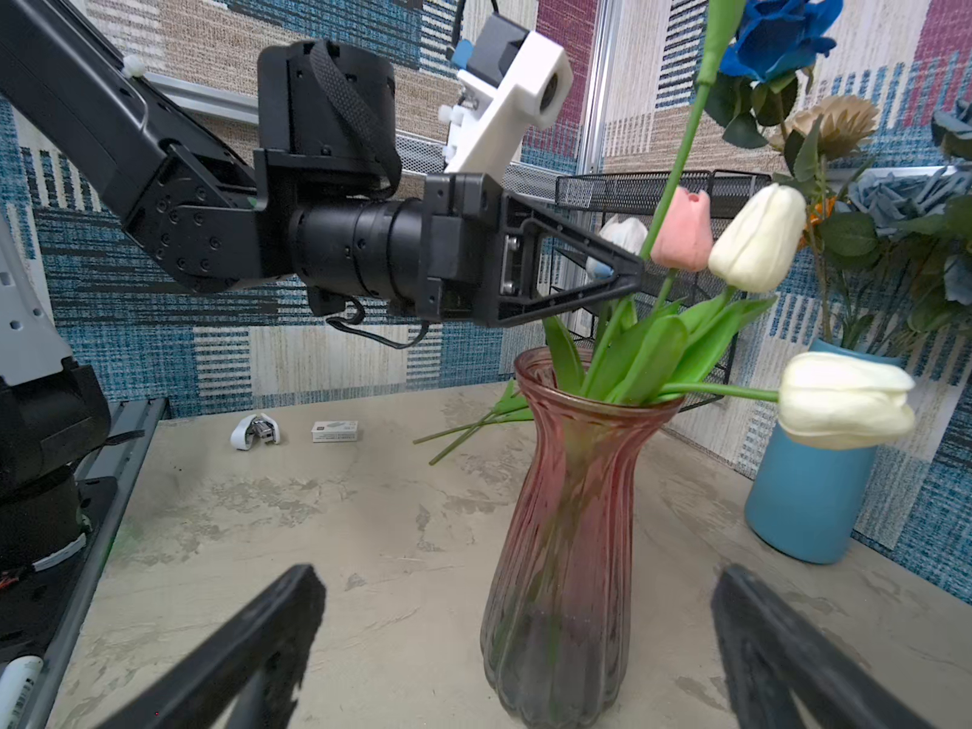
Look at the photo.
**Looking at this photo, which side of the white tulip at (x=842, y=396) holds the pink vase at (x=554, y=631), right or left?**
left

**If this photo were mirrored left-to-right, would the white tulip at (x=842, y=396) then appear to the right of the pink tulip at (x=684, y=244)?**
no

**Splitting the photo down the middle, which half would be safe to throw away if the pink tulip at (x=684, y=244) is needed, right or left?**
left

